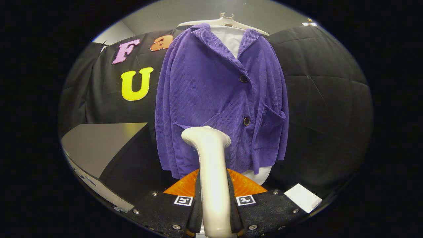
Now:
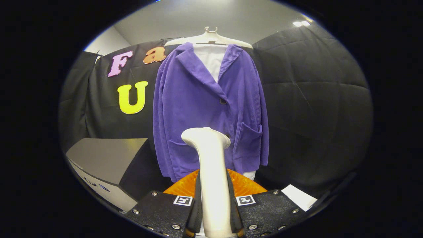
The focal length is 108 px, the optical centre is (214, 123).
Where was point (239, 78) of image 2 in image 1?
[260, 58]
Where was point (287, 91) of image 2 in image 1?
[301, 84]
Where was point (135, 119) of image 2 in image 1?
[137, 106]
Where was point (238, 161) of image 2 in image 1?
[256, 153]
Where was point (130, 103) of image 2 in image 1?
[133, 89]
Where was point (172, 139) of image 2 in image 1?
[177, 121]
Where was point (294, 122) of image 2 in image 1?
[307, 117]
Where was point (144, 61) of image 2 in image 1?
[151, 48]
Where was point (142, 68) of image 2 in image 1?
[148, 55]
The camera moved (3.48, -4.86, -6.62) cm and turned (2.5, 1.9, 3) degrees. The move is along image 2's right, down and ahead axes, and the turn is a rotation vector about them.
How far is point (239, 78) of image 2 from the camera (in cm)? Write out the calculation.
Same point in image 1: (260, 58)
Lens distortion: too large to triangulate
Estimated depth ~ 33.6 cm
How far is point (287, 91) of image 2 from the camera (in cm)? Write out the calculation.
Same point in image 1: (301, 84)
Lens distortion: too large to triangulate
Estimated depth ~ 61.4 cm
